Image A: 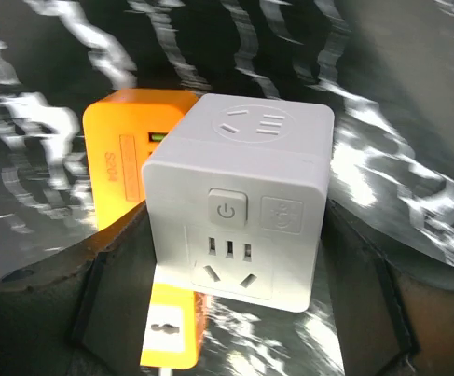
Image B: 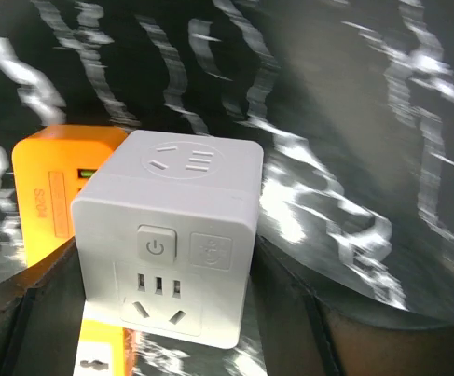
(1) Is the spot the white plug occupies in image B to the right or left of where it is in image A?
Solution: Left
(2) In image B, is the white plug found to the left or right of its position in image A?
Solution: Left
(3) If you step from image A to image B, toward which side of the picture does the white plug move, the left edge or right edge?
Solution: Left edge
